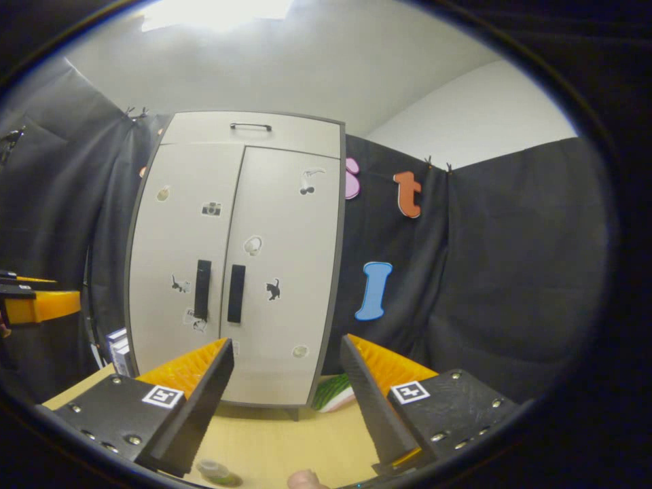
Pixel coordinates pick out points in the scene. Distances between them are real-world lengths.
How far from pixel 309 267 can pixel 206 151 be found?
16.60 inches

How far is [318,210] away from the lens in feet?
1.674

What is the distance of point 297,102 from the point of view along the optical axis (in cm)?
192.3

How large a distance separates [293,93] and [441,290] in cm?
238.0

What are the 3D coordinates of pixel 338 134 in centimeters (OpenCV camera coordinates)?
(5.3, -37.4, 58.0)

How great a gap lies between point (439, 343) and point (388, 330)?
1.098 feet

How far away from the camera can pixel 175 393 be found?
0.178 feet

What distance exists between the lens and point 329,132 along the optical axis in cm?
57.3

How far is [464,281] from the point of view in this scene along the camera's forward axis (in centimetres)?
95.6

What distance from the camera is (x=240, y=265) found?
1.408 ft

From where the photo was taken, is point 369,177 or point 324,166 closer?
point 324,166

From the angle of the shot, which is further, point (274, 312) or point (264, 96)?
point (264, 96)

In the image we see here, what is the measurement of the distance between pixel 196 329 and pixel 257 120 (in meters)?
0.655

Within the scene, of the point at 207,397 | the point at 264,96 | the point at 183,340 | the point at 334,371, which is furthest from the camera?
the point at 264,96

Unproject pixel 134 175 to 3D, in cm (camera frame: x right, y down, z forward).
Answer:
(-89.9, -40.2, 69.9)

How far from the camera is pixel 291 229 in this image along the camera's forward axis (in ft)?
1.589

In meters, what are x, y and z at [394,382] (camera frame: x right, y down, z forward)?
(0.040, 0.079, 0.088)

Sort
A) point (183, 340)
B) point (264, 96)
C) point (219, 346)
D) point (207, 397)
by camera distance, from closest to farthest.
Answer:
1. point (207, 397)
2. point (219, 346)
3. point (183, 340)
4. point (264, 96)

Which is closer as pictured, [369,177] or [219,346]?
[219,346]

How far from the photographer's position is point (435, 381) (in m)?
0.074

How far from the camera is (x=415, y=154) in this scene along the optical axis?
1.675 meters

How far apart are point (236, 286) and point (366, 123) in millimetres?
2743

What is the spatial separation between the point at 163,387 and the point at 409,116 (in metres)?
2.567
